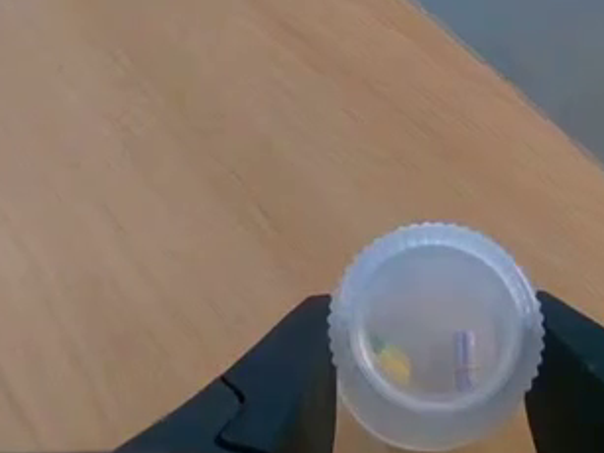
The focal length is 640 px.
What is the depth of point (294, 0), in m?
0.184
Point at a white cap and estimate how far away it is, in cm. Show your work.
Pixel: (433, 322)
Edges: (414, 224), (458, 443)
Size in pixels = sqrt((458 - 414)^2 + (443 - 224)^2) = 223 px
Physical size ≈ 3.2 cm
Depth = focal length * physical size / size in pixels = 640 * 3.2 / 223 = 9.2 cm
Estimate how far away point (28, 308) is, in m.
0.149
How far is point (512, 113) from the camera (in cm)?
17.3
